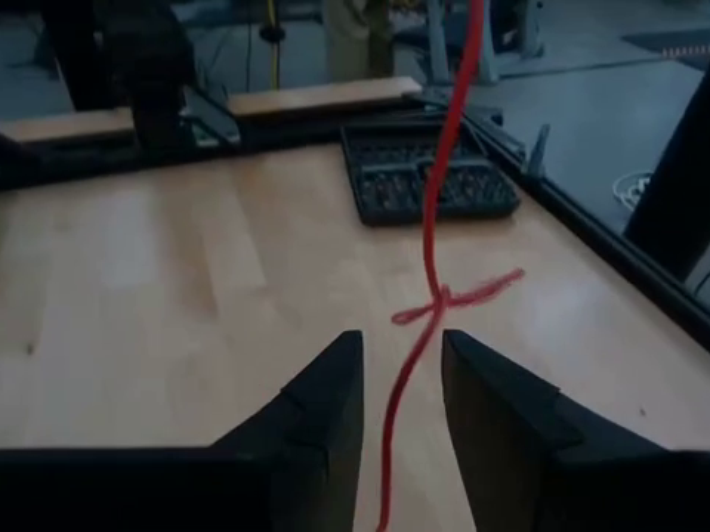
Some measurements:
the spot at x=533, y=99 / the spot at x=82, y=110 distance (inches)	103.2
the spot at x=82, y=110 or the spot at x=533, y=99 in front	spot at x=82, y=110
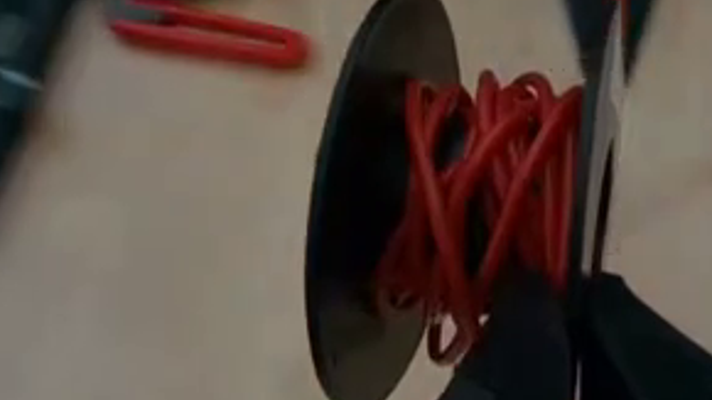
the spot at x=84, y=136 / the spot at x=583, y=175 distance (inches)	17.0
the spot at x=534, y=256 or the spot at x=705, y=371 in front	spot at x=705, y=371
